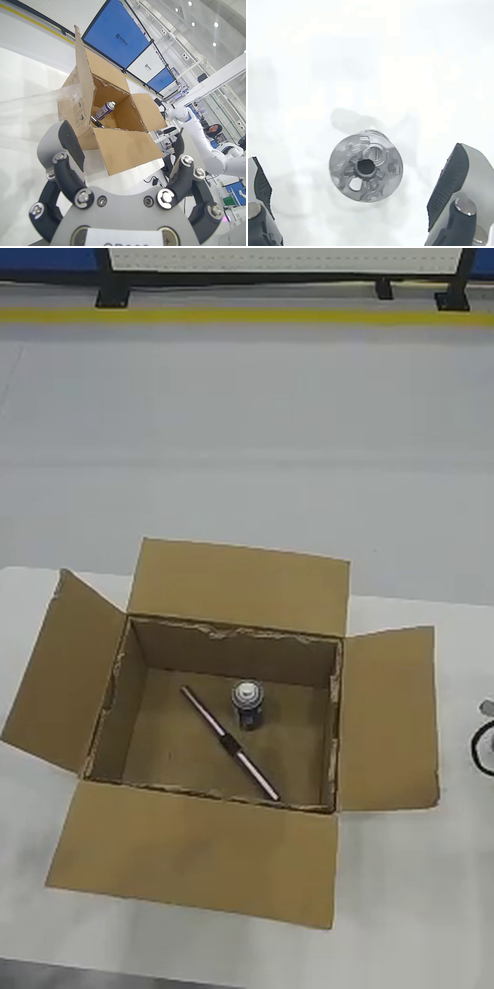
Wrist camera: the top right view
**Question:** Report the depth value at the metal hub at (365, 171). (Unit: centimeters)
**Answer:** 15.6 cm, roughly.

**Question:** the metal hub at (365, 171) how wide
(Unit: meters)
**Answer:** roughly 0.056 m

